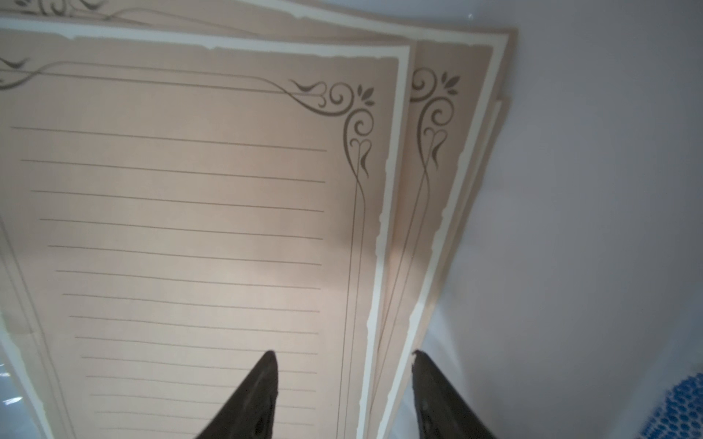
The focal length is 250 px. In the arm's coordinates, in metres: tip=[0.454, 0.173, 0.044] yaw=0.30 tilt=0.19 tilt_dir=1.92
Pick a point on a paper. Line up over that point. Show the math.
Paper: at (191, 227)
Going straight down, the gripper lands at: (345, 314)
Offset right in the picture ≈ -0.069 m
Offset up in the picture ≈ 0.041 m
Picture right, in the arm's axes = (cos(yaw), sin(yaw)) = (cos(0.30), sin(0.30)) = (0.955, 0.296)
Picture up, in the arm's axes = (-sin(yaw), cos(yaw)) = (-0.296, 0.955)
Move = offset right × picture right + offset up × picture up = -0.069 × (0.955, 0.296) + 0.041 × (-0.296, 0.955) = (-0.078, 0.019) m
New position = tip + move = (0.454, 0.173) + (-0.078, 0.019) = (0.376, 0.192) m
Length of the move = √((-0.078)² + 0.019²) = 0.080 m
Lined up before the move (within 0.02 m)? 0.080 ≥ 0.02, so no
